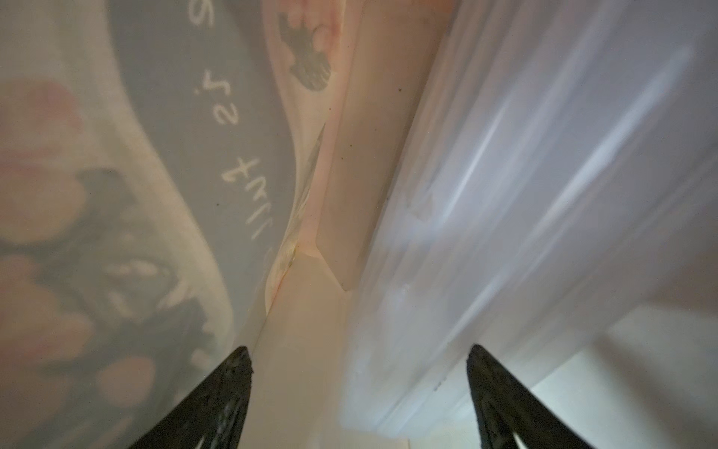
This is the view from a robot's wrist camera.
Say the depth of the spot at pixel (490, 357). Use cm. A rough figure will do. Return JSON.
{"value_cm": 9}
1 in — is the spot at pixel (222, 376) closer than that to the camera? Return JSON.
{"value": false}
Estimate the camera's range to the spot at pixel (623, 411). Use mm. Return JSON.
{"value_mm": 98}
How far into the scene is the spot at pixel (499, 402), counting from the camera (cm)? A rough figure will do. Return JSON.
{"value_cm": 8}
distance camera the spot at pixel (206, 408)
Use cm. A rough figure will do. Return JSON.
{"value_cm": 7}
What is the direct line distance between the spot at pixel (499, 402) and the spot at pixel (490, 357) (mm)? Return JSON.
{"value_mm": 13}
